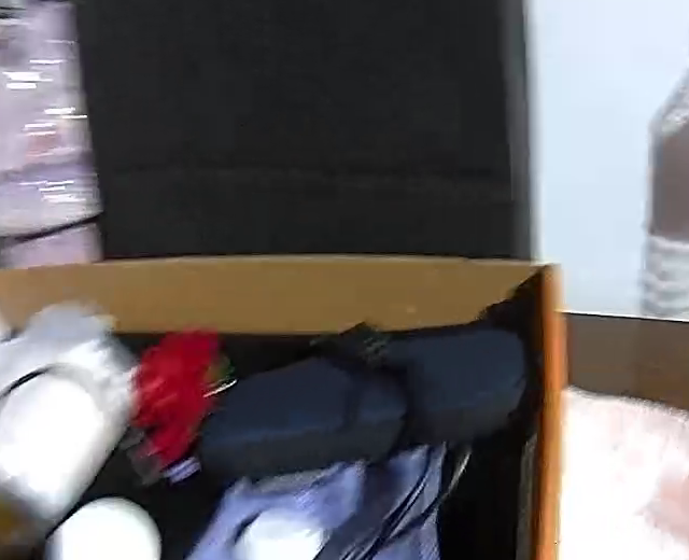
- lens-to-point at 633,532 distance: 29.6 centimeters
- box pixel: 248,278
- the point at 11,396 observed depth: 31.8 centimeters
